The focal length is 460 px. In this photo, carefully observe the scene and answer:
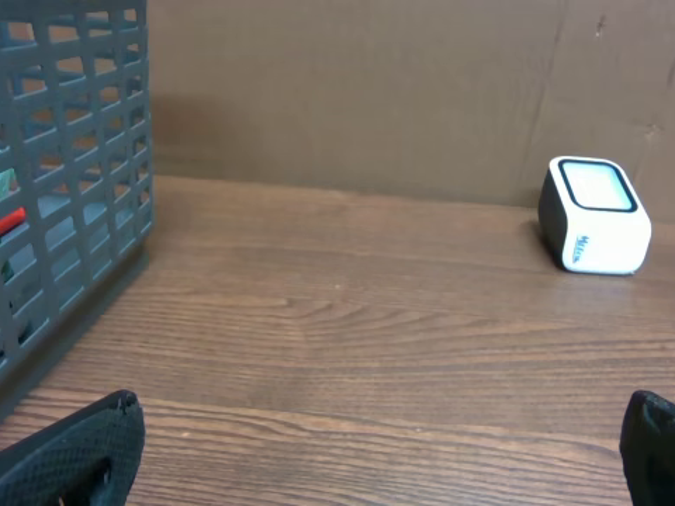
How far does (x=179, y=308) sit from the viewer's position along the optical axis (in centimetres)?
39.7

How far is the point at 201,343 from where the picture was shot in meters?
0.360

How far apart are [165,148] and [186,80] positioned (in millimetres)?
99

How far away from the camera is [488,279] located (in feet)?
1.474

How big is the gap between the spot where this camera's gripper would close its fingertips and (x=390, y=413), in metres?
0.224

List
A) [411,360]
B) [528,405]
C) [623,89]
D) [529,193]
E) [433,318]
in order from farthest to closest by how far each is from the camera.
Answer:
[529,193] > [623,89] > [433,318] > [411,360] > [528,405]

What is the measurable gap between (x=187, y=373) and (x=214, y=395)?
0.031 metres

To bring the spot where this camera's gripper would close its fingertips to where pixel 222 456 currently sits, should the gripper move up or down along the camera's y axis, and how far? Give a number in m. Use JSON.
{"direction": "down", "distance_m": 0.087}

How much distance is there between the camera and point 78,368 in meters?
0.334

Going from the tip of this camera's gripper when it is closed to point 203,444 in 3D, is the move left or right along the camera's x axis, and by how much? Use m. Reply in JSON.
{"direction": "left", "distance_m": 0.088}

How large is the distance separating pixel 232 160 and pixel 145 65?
25.7 centimetres

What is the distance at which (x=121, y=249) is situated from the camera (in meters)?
0.387

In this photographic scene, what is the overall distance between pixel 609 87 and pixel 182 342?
54.4 centimetres

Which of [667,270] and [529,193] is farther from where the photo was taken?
[529,193]

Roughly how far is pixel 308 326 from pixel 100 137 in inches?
8.10

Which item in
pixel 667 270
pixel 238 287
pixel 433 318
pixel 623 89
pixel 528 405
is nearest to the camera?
pixel 528 405

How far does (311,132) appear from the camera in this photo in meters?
0.603

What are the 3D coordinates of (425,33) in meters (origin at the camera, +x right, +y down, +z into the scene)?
(0.103, -0.256, 0.524)

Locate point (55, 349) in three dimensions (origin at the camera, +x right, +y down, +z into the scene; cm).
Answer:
(-19.8, 6.8, 33.8)

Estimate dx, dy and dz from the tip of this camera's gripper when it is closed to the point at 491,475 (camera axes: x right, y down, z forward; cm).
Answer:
(8.6, 10.0, 17.1)

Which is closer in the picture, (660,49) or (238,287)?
(238,287)

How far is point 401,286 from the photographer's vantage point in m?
0.435

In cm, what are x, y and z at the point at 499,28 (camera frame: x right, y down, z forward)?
(18.7, -25.8, 50.9)

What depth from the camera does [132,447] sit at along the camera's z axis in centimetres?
8.8

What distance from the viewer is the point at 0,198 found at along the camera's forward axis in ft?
0.839

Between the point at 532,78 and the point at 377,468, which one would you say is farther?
the point at 532,78

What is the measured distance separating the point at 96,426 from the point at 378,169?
56.2cm
